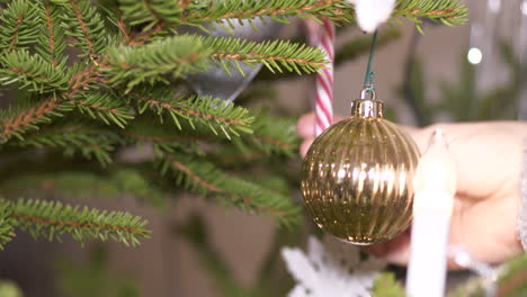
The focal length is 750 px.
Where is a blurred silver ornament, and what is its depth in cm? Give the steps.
Position in the image: (235, 79)
Edges: (205, 95), (264, 17)
Size in the image = sqrt((264 - 205)^2 + (95 - 17)^2) = 98 px
Actual size ≈ 5.2 cm
Depth = focal length * actual size / size in the image = 750 * 5.2 / 98 = 39.8 cm
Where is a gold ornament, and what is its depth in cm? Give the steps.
Position in the image: (360, 177)
Edges: (355, 243), (371, 91)
Size in the image = sqrt((371 - 355)^2 + (243 - 91)^2) = 153 px
Actual size ≈ 7.3 cm
Depth = focal length * actual size / size in the image = 750 * 7.3 / 153 = 35.8 cm
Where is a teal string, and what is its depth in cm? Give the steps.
Position in the image: (368, 68)
Edges: (367, 89), (375, 30)
Size in the image = sqrt((375 - 367)^2 + (89 - 30)^2) = 60 px
Actual size ≈ 3.0 cm
Depth = focal length * actual size / size in the image = 750 * 3.0 / 60 = 37.5 cm
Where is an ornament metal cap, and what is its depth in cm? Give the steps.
Position in the image: (367, 106)
Edges: (351, 104), (383, 108)
Size in the image = sqrt((383 - 351)^2 + (108 - 104)^2) = 32 px
Actual size ≈ 1.6 cm
Depth = focal length * actual size / size in the image = 750 * 1.6 / 32 = 37.5 cm
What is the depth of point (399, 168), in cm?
35.8
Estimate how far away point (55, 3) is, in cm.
34.2
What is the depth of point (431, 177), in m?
0.316
